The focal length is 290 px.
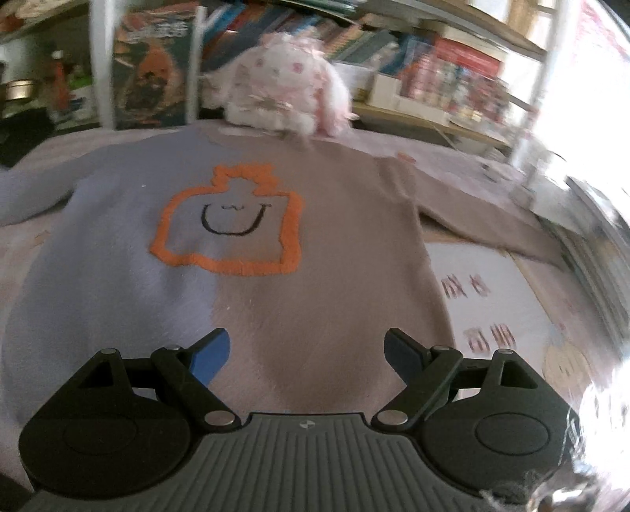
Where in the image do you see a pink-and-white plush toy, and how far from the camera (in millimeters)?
(283, 98), 404 millimeters

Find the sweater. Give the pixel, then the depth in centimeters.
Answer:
[275,276], 22.9 centimeters

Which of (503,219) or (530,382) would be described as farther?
(503,219)

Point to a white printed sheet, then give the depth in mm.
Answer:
(493,307), 244 mm

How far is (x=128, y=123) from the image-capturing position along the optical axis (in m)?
0.42

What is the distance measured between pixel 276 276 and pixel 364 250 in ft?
0.28

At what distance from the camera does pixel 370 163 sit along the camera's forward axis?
0.39 meters

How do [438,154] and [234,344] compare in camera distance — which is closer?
[234,344]

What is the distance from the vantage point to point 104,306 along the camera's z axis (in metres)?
0.18

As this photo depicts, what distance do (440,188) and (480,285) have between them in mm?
181

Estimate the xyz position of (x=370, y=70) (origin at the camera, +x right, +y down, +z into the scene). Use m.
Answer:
(0.132, -0.386, 0.491)

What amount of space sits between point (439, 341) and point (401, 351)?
0.373ft

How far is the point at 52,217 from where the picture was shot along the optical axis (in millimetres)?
253

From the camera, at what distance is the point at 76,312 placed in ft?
0.56

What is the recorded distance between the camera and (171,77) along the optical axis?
1.246ft

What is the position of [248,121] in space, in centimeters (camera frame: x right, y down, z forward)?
(-9.0, -22.8, 43.1)

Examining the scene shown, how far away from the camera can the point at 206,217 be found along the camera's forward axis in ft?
0.88

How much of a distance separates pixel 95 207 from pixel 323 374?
0.926 feet

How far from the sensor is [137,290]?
7.70 inches

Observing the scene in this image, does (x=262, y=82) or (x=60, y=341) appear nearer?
(x=60, y=341)
